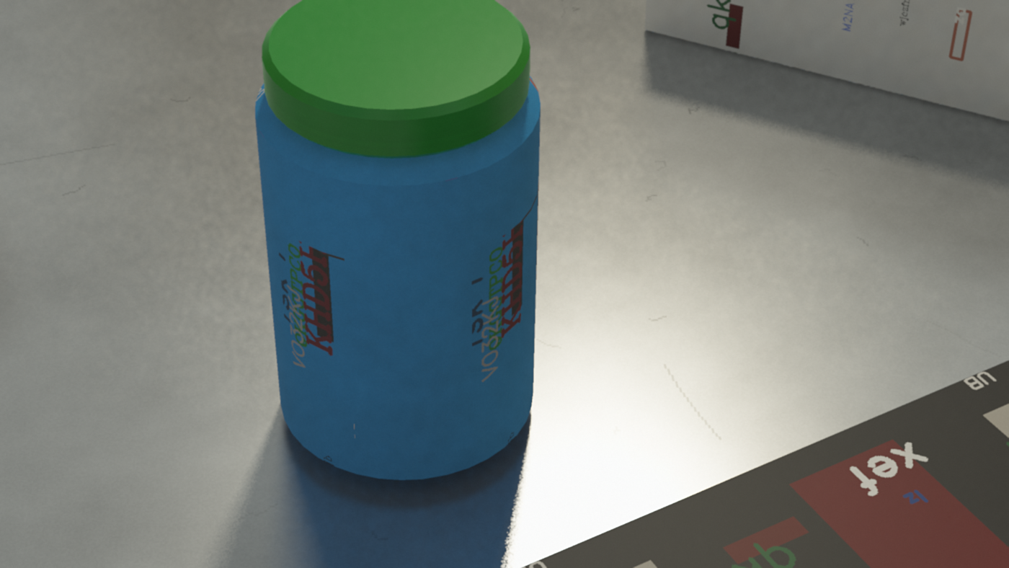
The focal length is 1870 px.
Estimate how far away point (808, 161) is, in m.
0.687
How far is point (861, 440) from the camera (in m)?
0.539
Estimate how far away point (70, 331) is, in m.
0.608
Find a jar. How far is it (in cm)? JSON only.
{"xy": [401, 229], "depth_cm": 49.0}
